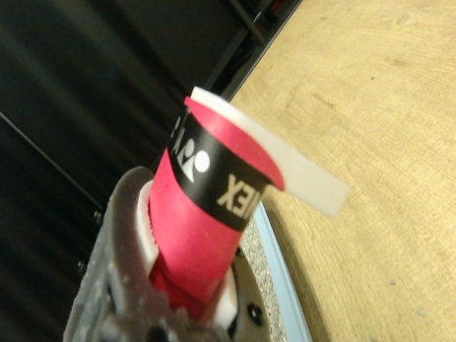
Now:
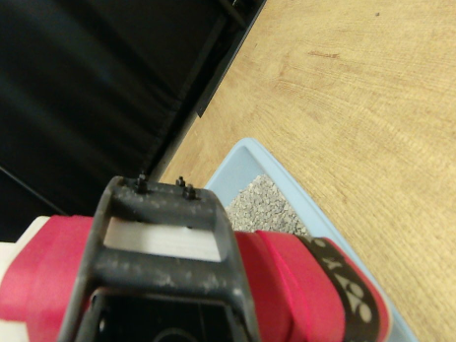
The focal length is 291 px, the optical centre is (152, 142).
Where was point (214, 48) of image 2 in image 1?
[232, 58]
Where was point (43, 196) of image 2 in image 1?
[61, 179]
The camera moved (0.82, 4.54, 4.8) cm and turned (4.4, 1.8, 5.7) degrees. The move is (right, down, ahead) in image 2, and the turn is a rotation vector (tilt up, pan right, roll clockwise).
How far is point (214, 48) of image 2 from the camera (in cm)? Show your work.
In image 1: (232, 58)
Lens distortion: small
With the camera's turn undone = (232, 58) rotated by (-4.4, -1.8, -5.7) degrees = (213, 75)
Parallax in y = 75 − 48 = 27 px
Pixels from centre = 75 − 142 = -67 px
Depth = (focal length × move down − pixels from centre × move ahead) ÷ parallax = (291 × 4.54 − (-67) × 4.8) ÷ 27 = (1321.14 − (-321.6)) ÷ 27 = 1642.74 ÷ 27 = 60.8 cm
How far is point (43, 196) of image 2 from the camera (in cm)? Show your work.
In image 1: (61, 179)
Lens distortion: small
With the camera's turn undone = (61, 179) rotated by (-4.4, -1.8, -5.7) degrees = (55, 212)
Parallax in y = 212 − 196 = 16 px
Pixels from centre = 212 − 142 = 70 px
Depth = (focal length × move down − pixels from centre × move ahead) ÷ parallax = (291 × 4.54 − 70 × 4.8) ÷ 16 = (1321.14 − 336) ÷ 16 = 985.14 ÷ 16 = 61.6 cm
